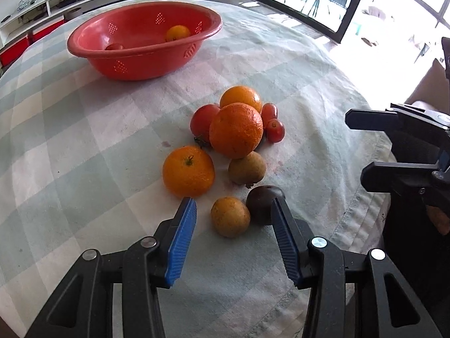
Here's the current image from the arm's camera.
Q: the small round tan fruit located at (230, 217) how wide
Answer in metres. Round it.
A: That'd be about 0.03 metres.
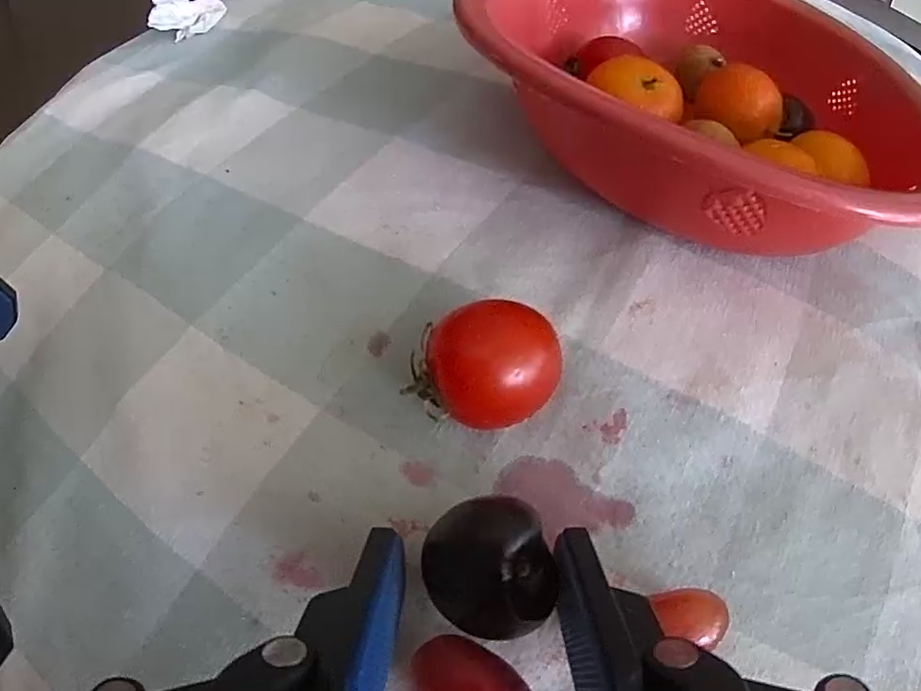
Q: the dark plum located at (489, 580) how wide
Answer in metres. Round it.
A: That'd be about 0.03 metres.
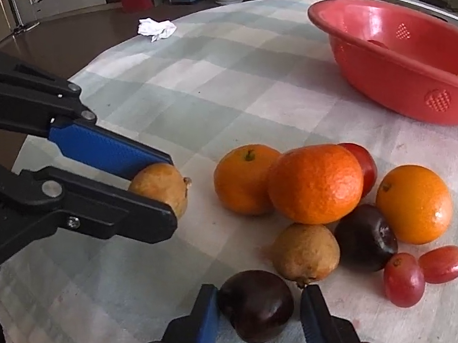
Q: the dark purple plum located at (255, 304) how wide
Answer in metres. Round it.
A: That'd be about 0.03 metres.
